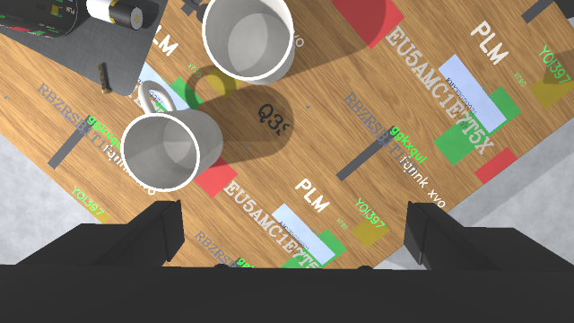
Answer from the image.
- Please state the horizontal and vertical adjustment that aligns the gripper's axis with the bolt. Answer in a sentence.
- Adjust 9.4 inches left and 2.9 inches up.
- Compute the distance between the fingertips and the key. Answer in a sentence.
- It's 12.0 inches.
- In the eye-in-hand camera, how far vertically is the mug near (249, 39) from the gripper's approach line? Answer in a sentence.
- I'd say 4.7 inches up.
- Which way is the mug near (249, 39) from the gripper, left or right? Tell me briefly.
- Left.
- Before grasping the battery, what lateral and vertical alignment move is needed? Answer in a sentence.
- 7.8 inches left and 5.6 inches up should do it.
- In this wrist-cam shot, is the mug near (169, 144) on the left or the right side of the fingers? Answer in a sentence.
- For the mug near (169, 144), it's left.
